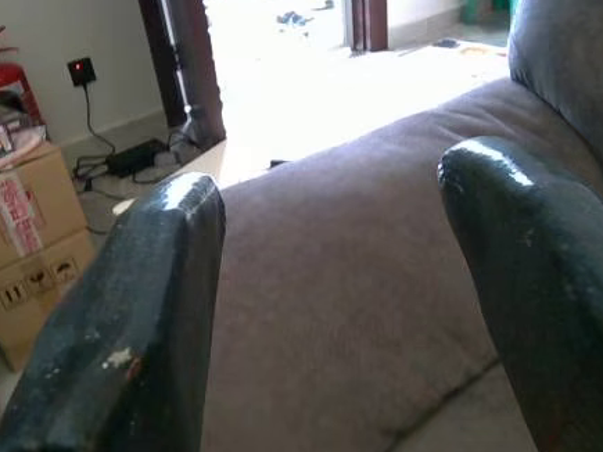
* **the surface at (269,180) observed depth:** 549 mm
* **the surface at (405,329) depth (from camera):** 453 mm
* **the surface at (308,284) z-depth:** 443 mm
* **real distance the surface at (28,261) to the surface at (269,180):** 724 mm
* **the surface at (456,447) depth estimate:** 439 mm
* **lens-to-surface at (28,261) distance:** 1064 mm
* **estimated depth of the surface at (592,160):** 621 mm
